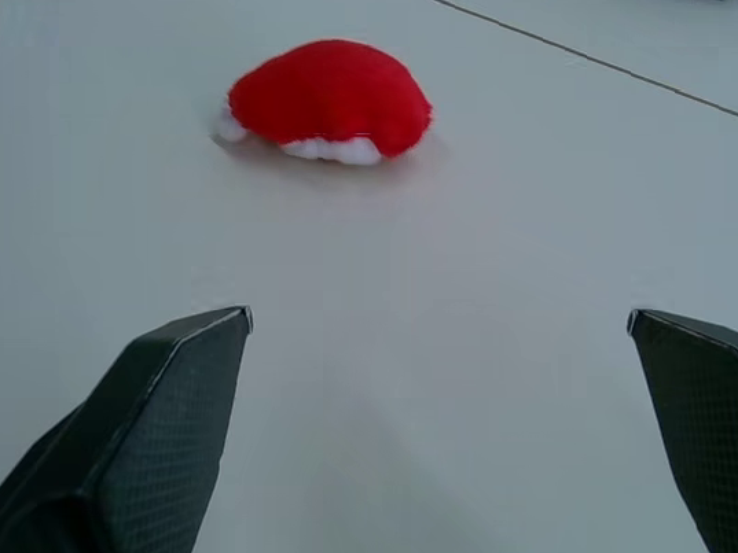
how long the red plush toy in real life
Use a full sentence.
The span of the red plush toy along its longest direction is 3.2 inches.
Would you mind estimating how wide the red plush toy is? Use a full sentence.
The red plush toy is approximately 1.9 inches in width.
